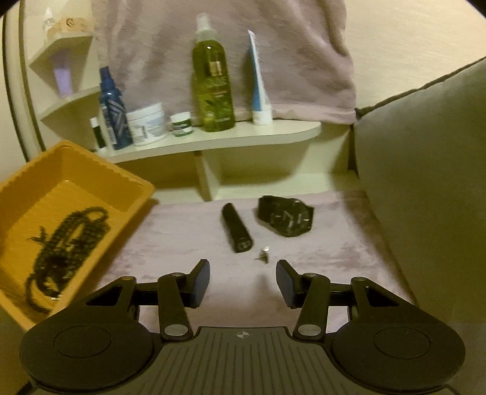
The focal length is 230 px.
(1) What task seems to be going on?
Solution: Possibly picking up or sorting small items
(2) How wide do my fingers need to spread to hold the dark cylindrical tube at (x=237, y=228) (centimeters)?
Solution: 2.1cm
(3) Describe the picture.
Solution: A black two-fingered gripper faces a few small items, mostly dark, on a pale surface, with a yellow container holding a dark tangled item on the left and shelves of bottles and tubs behind.
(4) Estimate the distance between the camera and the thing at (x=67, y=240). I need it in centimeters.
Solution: 25.2cm
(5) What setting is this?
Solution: It looks like a pale tabletop with cream shelves behind it, backed by draped greyish-pink fabric.
